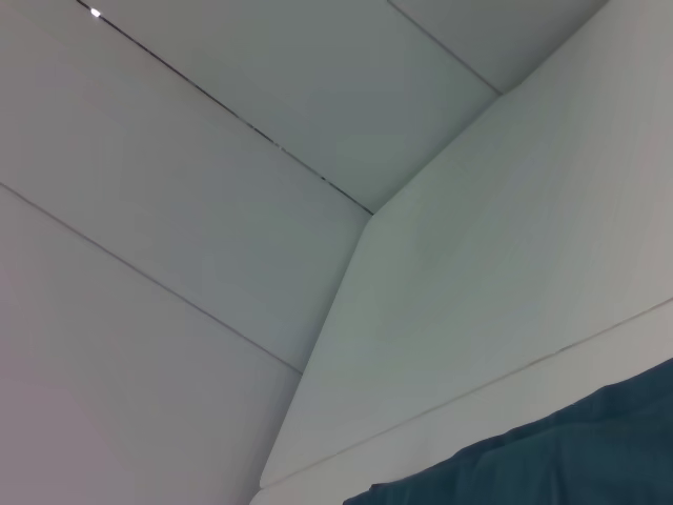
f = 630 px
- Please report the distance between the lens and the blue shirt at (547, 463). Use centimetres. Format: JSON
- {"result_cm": 42.3}
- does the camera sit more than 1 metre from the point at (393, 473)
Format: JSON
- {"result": false}
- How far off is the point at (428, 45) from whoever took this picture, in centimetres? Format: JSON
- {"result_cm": 97.5}
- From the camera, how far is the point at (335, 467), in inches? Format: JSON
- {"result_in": 28.2}
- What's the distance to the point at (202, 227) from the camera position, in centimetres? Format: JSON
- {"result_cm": 111.1}
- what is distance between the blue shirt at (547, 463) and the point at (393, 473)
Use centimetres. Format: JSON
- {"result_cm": 20.1}
